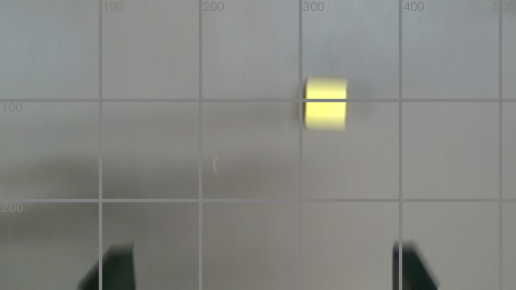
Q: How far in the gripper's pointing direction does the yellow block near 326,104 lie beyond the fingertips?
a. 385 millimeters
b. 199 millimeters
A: a.
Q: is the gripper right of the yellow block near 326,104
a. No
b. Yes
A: a.
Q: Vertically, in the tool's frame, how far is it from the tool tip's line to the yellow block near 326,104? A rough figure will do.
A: 4 millimeters up
